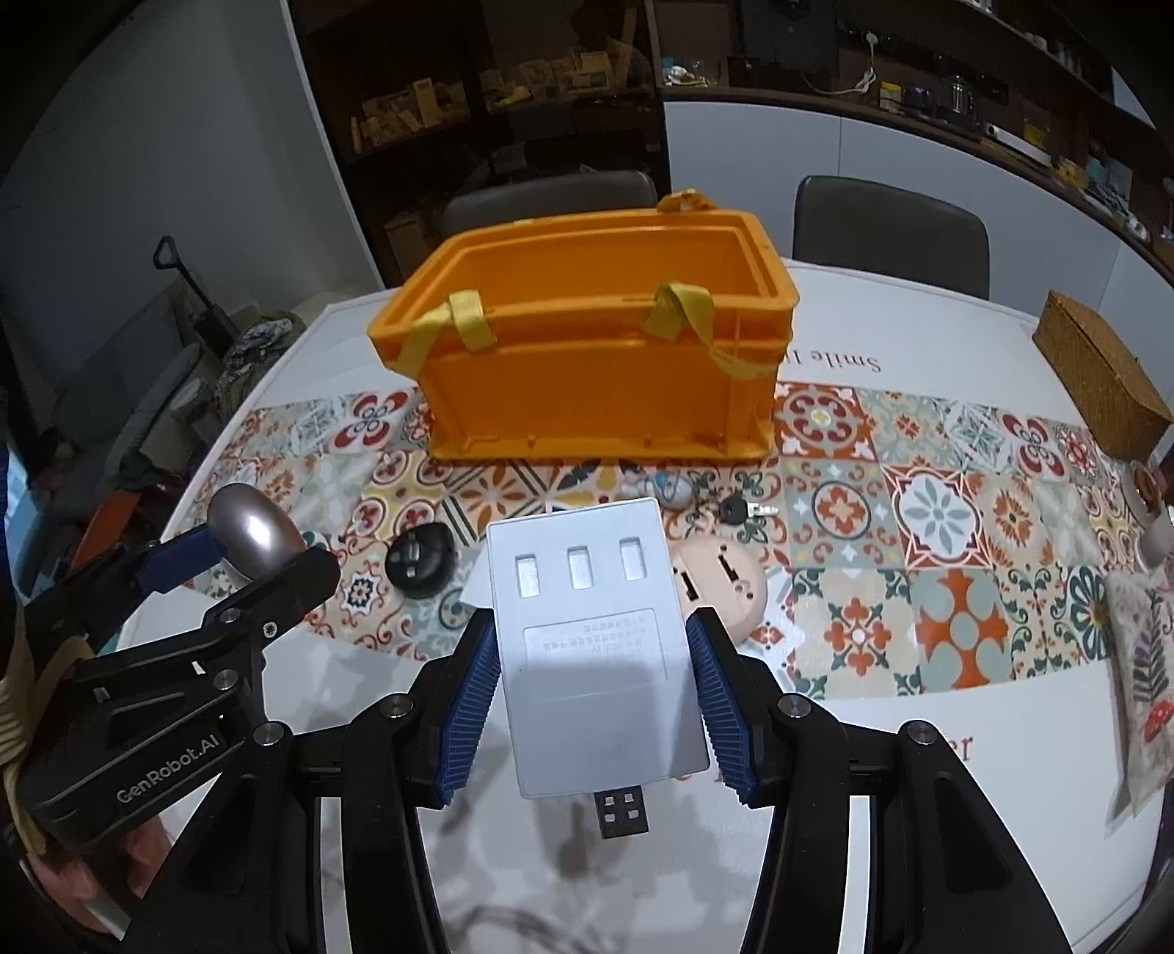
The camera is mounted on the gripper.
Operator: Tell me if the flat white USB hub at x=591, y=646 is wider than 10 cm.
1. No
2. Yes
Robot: 1. No
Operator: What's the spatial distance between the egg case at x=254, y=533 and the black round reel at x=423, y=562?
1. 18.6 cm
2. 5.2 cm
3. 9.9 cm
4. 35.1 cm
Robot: 1. 18.6 cm
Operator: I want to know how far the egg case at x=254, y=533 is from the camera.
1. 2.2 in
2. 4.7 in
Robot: 2. 4.7 in
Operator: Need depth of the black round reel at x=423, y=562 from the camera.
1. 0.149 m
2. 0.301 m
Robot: 2. 0.301 m
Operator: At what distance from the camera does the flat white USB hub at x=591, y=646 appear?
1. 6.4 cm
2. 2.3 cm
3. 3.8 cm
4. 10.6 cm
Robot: 4. 10.6 cm
